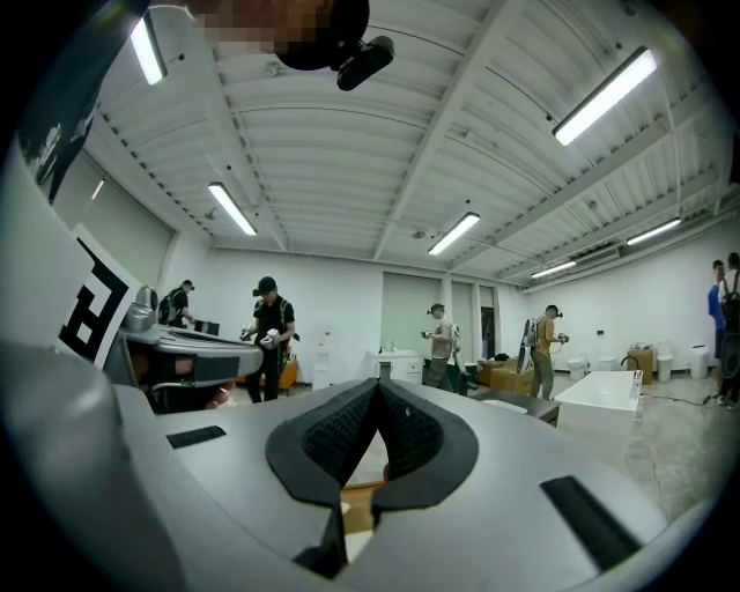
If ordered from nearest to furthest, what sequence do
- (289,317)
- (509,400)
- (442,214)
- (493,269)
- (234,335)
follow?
(509,400)
(289,317)
(442,214)
(234,335)
(493,269)

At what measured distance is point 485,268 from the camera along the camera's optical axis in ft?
13.177

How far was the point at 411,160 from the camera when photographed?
1517 millimetres

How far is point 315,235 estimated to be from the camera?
307.9 centimetres

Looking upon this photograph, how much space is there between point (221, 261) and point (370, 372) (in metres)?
3.934

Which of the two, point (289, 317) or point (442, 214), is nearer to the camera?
point (289, 317)

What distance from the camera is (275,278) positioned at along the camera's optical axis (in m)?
3.262

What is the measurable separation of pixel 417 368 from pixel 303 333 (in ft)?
7.390

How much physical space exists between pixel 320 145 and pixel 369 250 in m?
2.326

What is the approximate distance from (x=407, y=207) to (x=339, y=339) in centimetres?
259.4

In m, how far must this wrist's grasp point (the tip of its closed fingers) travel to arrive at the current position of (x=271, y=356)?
1.718

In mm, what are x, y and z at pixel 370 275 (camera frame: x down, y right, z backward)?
(-419, -174, -3717)

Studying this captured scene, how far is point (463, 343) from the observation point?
3.975m

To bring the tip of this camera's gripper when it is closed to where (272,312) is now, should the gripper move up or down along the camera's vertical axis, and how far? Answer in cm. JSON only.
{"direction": "down", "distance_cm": 10.8}

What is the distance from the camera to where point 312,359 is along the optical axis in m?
3.114

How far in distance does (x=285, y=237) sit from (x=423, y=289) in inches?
124.67

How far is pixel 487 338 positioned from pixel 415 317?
217.0 centimetres

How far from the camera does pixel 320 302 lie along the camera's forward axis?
337.1 centimetres

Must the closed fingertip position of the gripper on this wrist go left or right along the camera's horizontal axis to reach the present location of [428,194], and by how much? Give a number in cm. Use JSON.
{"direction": "right", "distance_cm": 62.9}

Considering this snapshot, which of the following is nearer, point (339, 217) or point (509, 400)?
point (509, 400)

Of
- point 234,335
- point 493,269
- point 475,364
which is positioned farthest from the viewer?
point 493,269

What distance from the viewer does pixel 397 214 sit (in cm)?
214.3

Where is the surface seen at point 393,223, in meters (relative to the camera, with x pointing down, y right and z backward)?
(-1.000, 0.208, -2.338)

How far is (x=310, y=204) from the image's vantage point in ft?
7.350

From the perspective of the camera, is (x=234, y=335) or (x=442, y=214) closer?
(x=442, y=214)

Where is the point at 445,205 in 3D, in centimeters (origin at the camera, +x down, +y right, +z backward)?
(-121.4, 90.0, -212.6)

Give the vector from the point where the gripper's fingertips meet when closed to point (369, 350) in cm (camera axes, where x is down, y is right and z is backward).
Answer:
(105.3, -17.9, -327.9)
